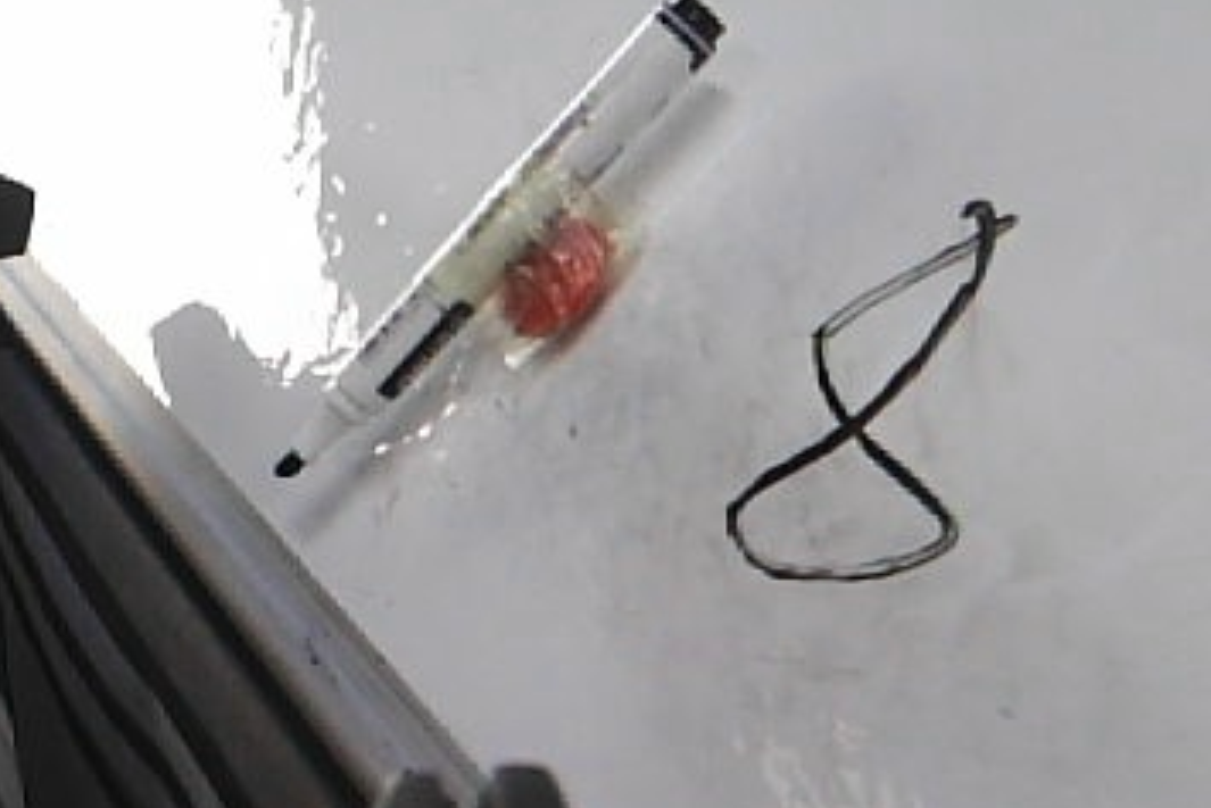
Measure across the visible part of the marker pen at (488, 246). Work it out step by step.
Actual span ≈ 14.3 cm
Edges: (278, 476), (707, 8)
Span in pixels = √((707 - 278)² + (476 - 8)²) = 635 px
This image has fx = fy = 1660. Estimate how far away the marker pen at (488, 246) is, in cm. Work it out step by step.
Distance from the camera = focal length × actual span / span in pixels = 1660 × 14.3 / 635 = 37.4 cm
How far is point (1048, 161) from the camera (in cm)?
30.1
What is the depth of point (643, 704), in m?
0.307
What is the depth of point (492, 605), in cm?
34.6
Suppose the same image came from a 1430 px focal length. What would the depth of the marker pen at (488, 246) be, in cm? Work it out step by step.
Distance from the camera = focal length × actual span / span in pixels = 1430 × 14.3 / 635 = 32.2 cm
